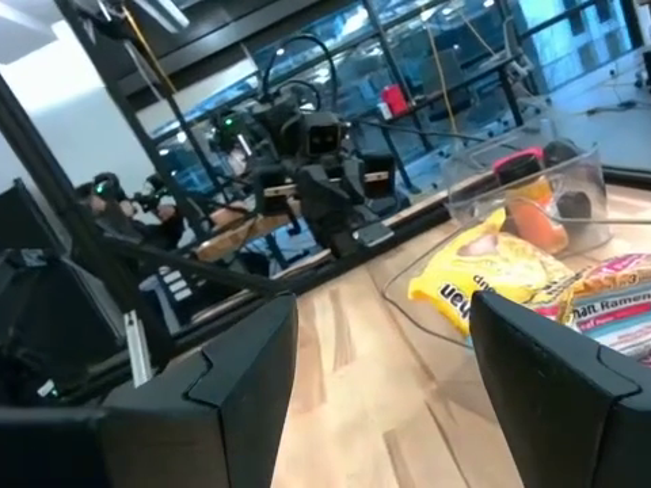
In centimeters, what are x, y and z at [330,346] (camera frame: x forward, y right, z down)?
(55.1, 0.7, 12.7)

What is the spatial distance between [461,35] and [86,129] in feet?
11.973

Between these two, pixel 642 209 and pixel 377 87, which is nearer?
pixel 642 209

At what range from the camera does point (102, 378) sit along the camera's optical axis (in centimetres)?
80.9

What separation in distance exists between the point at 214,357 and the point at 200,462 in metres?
0.020

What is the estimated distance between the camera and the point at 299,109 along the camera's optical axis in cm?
59.2

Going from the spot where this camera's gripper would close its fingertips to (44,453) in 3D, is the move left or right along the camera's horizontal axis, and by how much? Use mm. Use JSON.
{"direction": "left", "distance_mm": 40}

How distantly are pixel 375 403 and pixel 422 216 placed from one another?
1.520ft

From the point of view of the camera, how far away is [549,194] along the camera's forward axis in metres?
0.461

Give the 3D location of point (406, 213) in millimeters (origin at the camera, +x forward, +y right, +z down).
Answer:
(846, 156, -59)

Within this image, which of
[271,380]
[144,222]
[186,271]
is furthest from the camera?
[144,222]

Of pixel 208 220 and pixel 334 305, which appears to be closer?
pixel 334 305

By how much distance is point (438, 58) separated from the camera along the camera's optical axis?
4.585 m

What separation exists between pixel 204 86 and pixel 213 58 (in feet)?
1.067

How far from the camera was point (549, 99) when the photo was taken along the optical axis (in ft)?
15.190

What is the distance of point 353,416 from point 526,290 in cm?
19.2

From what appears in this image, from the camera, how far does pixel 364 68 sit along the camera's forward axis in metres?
4.666

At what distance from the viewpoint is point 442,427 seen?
34.1 cm

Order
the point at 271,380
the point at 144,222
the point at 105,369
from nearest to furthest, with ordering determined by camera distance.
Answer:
the point at 271,380 → the point at 105,369 → the point at 144,222

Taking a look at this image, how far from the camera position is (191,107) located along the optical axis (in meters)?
5.284

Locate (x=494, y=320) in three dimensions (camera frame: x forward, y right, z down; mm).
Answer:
(93, 36, 16)

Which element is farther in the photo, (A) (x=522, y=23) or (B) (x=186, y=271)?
(A) (x=522, y=23)

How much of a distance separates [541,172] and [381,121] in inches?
167.97

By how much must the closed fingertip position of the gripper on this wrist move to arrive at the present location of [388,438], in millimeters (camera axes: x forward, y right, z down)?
(252, 35, 141)

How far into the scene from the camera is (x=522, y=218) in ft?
1.578

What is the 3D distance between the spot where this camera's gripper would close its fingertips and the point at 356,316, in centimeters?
49.3

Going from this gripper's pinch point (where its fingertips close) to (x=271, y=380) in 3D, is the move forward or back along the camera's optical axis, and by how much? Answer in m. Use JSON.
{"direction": "back", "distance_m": 0.024}
